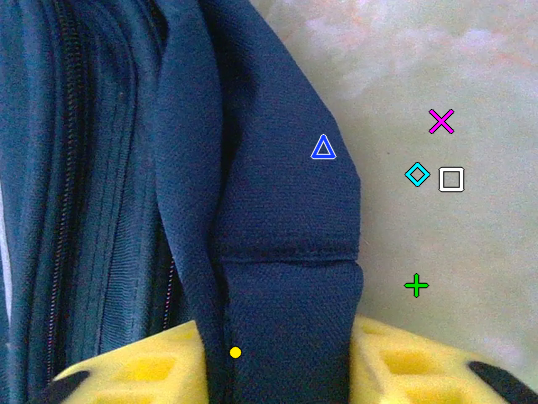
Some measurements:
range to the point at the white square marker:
8.6 centimetres
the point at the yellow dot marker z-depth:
7.1 centimetres
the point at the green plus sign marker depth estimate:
9.3 centimetres
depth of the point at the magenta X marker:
8.6 centimetres
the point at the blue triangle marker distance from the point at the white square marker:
3.5 centimetres
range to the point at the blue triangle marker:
8.6 centimetres
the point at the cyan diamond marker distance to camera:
9.1 centimetres
